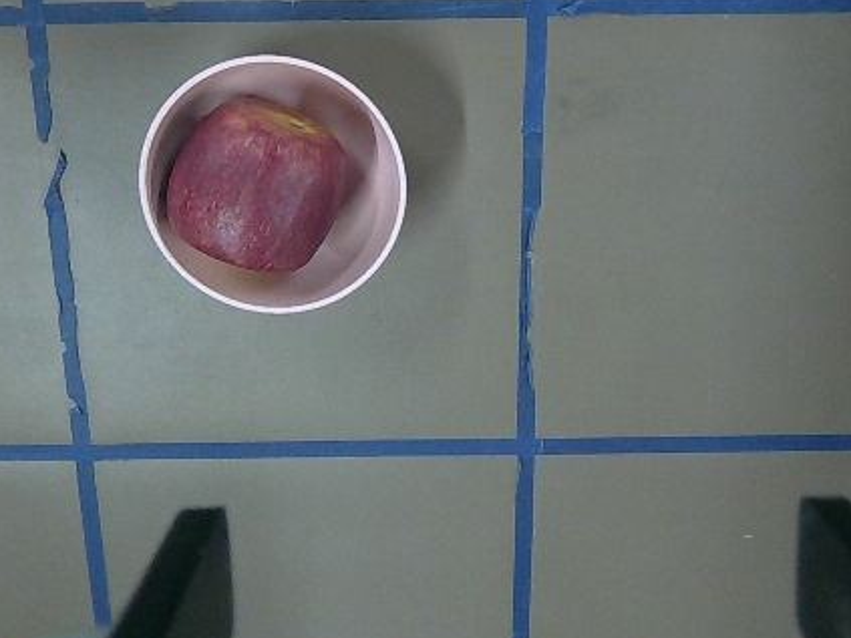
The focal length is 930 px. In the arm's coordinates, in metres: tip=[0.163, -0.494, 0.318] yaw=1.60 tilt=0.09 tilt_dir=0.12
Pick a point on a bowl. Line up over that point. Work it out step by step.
Bowl: at (379, 208)
Where the gripper would land: (461, 181)
Error right in the picture ~ -0.040 m
Error up in the picture ~ -0.008 m
Picture right, in the arm's axes = (cos(yaw), sin(yaw)) = (cos(1.60), sin(1.60)) = (-0.029, 1.000)
Picture up, in the arm's axes = (-sin(yaw), cos(yaw)) = (-1.000, -0.029)
Move = error right * picture right + error up * picture up = -0.040 * (-0.029, 1.000) + (-0.008) * (-1.000, -0.029) = (0.009, -0.040) m
Goal = tip + move = (0.163, -0.494) + (0.009, -0.040) = (0.172, -0.534) m
Distance to move = sqrt(0.009**2 + (-0.040)**2) = 0.041 m
Lined up before moving (within 0.02 m)? 0.041 >= 0.02, so no
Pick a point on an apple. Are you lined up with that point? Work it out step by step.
Apple: at (254, 188)
Where the gripper would land: (461, 181)
Error right in the picture ~ -0.093 m
Error up in the picture ~ 0.011 m
Picture right, in the arm's axes = (cos(yaw), sin(yaw)) = (cos(1.60), sin(1.60)) = (-0.029, 1.000)
Picture up, in the arm's axes = (-sin(yaw), cos(yaw)) = (-1.000, -0.029)
Move = error right * picture right + error up * picture up = -0.093 * (-0.029, 1.000) + 0.011 * (-1.000, -0.029) = (-0.008, -0.093) m
Goal = tip + move = (0.163, -0.494) + (-0.008, -0.093) = (0.155, -0.587) m
Distance to move = sqrt((-0.008)**2 + (-0.093)**2) = 0.093 m
Lined up (within 0.02 m)? 0.093 >= 0.02, so no
